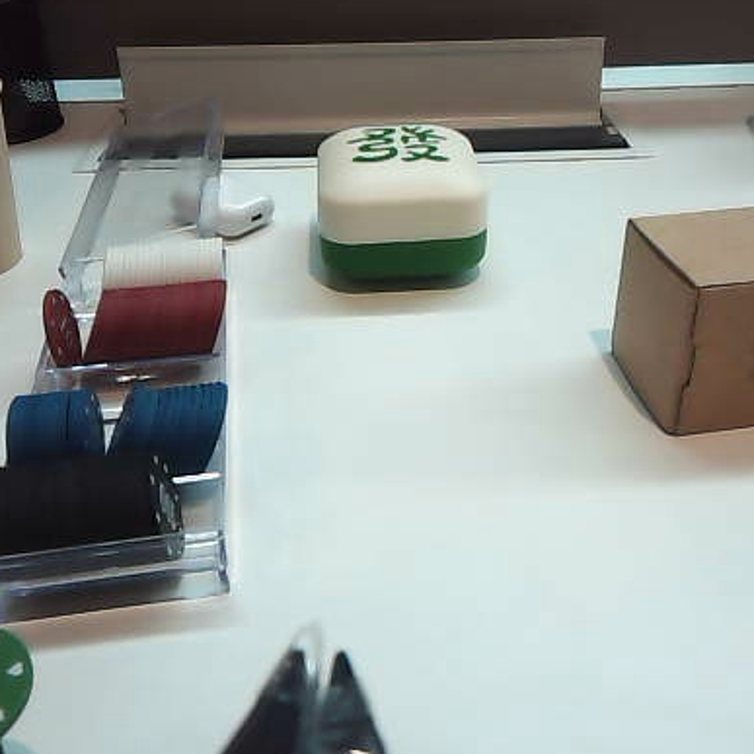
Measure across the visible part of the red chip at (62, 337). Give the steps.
Real span ~ 3.2 cm
Endpoints: (56, 291), (66, 365)
Span in pixels = sqrt((66 - 56)**2 + (365 - 291)**2) = 75 px
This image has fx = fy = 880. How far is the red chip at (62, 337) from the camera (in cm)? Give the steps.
Depth = focal length * real span / span in pixels = 880 * 3.2 / 75 = 37.5 cm
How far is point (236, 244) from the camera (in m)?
0.51
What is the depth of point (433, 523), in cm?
31.4
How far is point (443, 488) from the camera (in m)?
0.33
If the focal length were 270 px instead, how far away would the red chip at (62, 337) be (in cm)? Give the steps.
Depth = focal length * real span / span in pixels = 270 * 3.2 / 75 = 11.5 cm
